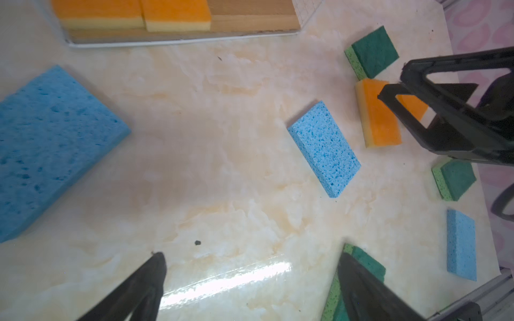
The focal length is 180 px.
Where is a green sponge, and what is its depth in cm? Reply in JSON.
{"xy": [372, 54], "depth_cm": 33.5}
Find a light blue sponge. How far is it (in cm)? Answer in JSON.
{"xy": [461, 263], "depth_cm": 35.5}
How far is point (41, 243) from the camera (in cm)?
15.2
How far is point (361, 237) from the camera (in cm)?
28.6
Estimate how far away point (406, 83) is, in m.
0.145
